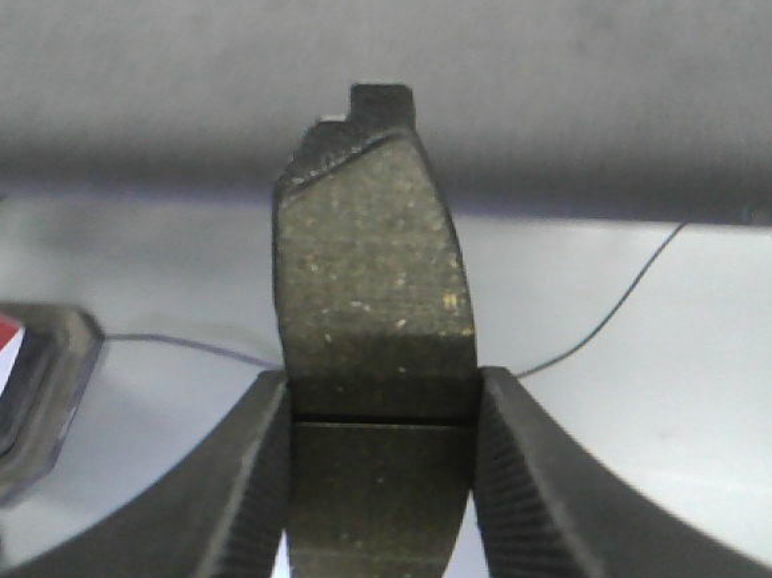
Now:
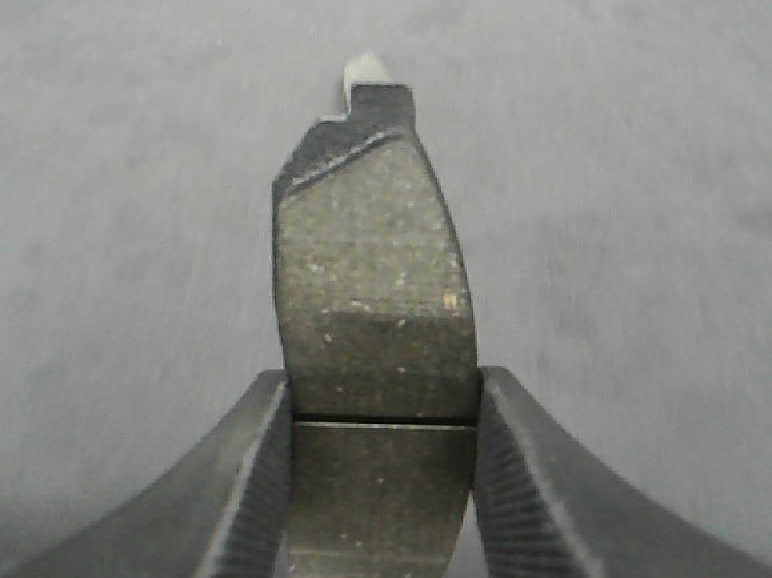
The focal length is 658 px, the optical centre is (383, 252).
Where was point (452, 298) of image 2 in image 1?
moved
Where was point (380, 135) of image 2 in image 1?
moved
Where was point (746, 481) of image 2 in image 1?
[708, 89]
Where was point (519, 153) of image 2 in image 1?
out of view
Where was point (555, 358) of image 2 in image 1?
[583, 32]
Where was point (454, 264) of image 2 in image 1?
moved
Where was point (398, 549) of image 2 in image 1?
moved
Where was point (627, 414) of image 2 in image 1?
[631, 59]
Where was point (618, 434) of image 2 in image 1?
[624, 68]
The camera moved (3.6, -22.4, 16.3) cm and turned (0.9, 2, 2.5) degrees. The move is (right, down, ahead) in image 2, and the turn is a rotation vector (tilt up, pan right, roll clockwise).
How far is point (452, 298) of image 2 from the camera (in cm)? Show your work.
Same point in image 1: it moved, so can't triangulate
Depth by eye ≈ 11.5 cm
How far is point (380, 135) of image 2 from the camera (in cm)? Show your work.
Same point in image 1: it moved, so can't triangulate
Depth by eye ≈ 11.9 cm
